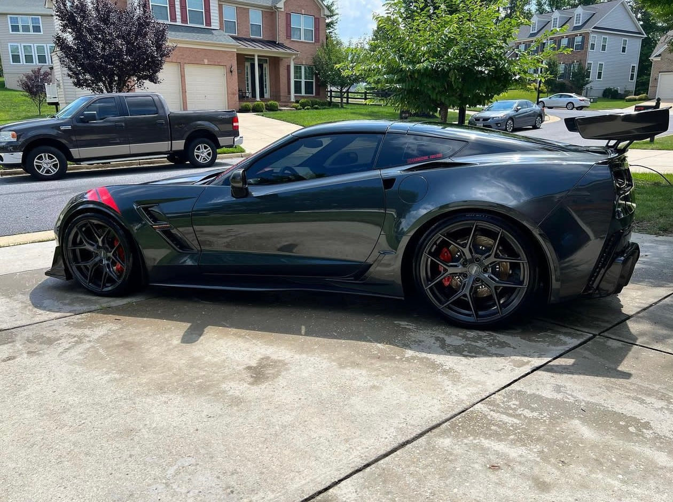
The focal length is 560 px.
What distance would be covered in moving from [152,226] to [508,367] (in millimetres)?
2779

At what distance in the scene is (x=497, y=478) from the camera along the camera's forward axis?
7.46 feet

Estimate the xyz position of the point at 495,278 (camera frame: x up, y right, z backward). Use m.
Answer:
(-0.18, 1.02, -3.63)

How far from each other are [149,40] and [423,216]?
17148 mm

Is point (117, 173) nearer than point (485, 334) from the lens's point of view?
No

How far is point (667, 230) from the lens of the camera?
20.8 ft

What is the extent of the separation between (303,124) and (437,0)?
14.3 metres

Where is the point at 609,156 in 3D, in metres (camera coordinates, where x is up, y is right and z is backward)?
(0.61, 1.76, -3.62)

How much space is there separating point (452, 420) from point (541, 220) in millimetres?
1427

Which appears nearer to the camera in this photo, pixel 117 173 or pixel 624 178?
pixel 624 178

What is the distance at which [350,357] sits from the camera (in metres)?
3.39

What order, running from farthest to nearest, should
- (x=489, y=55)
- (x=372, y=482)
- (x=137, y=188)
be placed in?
(x=489, y=55) → (x=137, y=188) → (x=372, y=482)

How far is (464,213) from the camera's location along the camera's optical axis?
362 cm

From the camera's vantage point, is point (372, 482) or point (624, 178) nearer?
point (372, 482)

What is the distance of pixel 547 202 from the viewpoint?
136 inches

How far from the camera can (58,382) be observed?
125 inches

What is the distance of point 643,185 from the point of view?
9.23 meters

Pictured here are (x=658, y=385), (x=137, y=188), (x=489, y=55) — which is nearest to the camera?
(x=658, y=385)

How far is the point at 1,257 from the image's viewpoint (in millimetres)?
5969

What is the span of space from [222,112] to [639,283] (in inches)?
434

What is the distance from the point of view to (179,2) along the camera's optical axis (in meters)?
28.0

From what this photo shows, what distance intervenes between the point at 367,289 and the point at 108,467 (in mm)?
2046

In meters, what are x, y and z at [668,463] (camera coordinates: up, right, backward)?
(-0.88, 1.38, -2.34)
